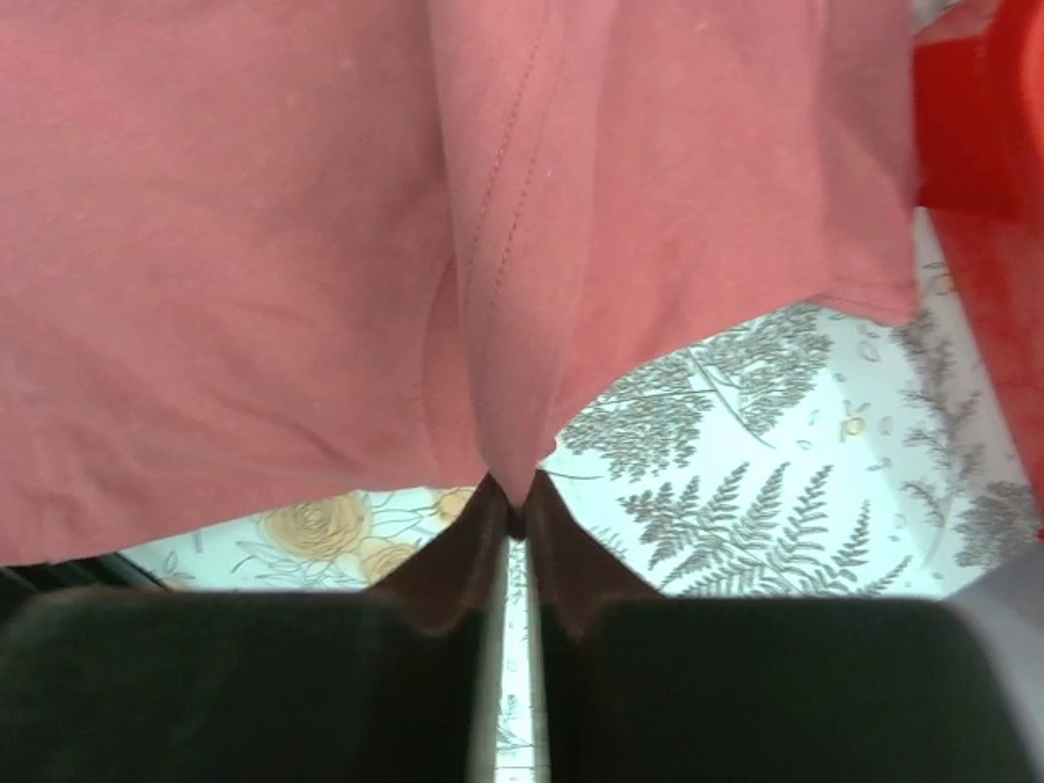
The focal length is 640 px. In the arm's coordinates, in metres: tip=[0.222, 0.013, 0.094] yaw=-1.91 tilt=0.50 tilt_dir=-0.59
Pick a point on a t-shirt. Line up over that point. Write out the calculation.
T-shirt: at (245, 245)
Spot straight below the gripper: (487, 360)
Error right in the image ~ -0.076 m
Error up in the image ~ 0.042 m
Image right, in the arm's axes = (cos(yaw), sin(yaw)) = (cos(-1.91), sin(-1.91)) = (-0.333, -0.943)
Image up, in the arm's axes = (-sin(yaw), cos(yaw)) = (0.943, -0.333)
Move = error right * image right + error up * image up = -0.076 * (-0.333, -0.943) + 0.042 * (0.943, -0.333) = (0.065, 0.058) m
Goal = tip + move = (0.222, 0.013) + (0.065, 0.058) = (0.287, 0.071) m
Length of the move = sqrt(0.065**2 + 0.058**2) = 0.087 m
Lined up already (within 0.02 m)? 0.087 >= 0.02, so no
